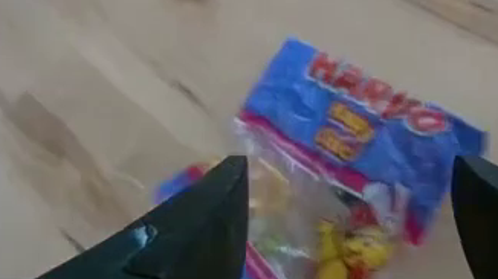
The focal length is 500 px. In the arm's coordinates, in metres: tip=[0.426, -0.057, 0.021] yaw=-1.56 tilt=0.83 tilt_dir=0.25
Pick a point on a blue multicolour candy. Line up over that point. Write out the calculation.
Blue multicolour candy: pixel (342, 185)
Where the gripper would land: (376, 198)
Offset right in the image: about -0.008 m
Offset up in the image: about 0.004 m
Image right, in the arm's axes = (cos(yaw), sin(yaw)) = (cos(-1.56), sin(-1.56)) = (0.011, -1.000)
Image up, in the arm's axes = (-sin(yaw), cos(yaw)) = (1.000, 0.011)
Move = offset right * image right + offset up * image up = -0.008 * (0.011, -1.000) + 0.004 * (1.000, 0.011) = (0.004, 0.008) m
New position = tip + move = (0.426, -0.057) + (0.004, 0.008) = (0.430, -0.049) m
Distance to move = sqrt(0.004^2 + 0.008^2) = 0.009 m
Lined up already (within 0.02 m)? 0.009 < 0.02, so yes
